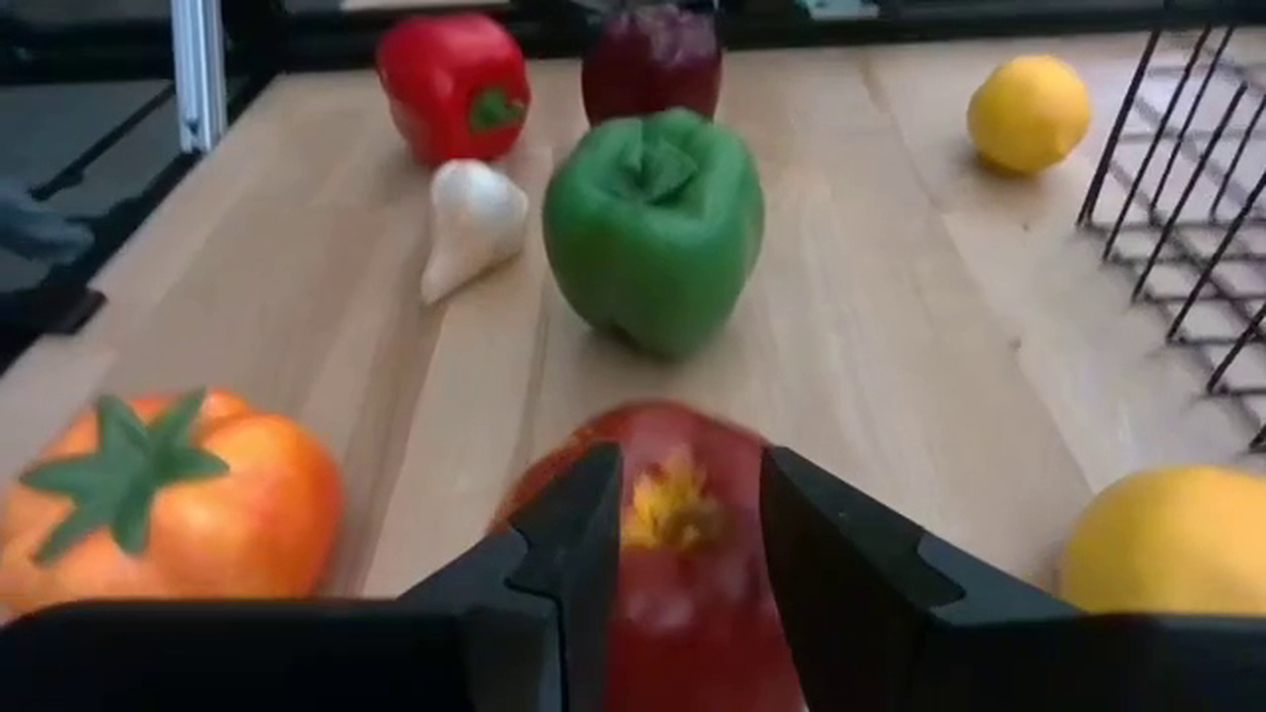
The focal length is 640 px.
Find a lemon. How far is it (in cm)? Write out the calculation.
Pixel: (1031, 101)
Edge pixels: (990, 76), (1066, 153)
Span in pixels = sqrt((1066 - 990)^2 + (153 - 76)^2) = 108 px
Actual span: about 5.5 cm
Depth = focal length * actual span / span in pixels = 640 * 5.5 / 108 = 32.6 cm
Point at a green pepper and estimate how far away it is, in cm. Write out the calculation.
Pixel: (653, 210)
Edge pixels: (553, 179), (751, 269)
Span in pixels = sqrt((751 - 553)^2 + (269 - 179)^2) = 217 px
Actual span: about 7.5 cm
Depth = focal length * actual span / span in pixels = 640 * 7.5 / 217 = 22.1 cm
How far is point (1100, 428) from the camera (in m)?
0.225
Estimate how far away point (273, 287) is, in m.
0.301
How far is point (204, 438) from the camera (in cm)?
16.3
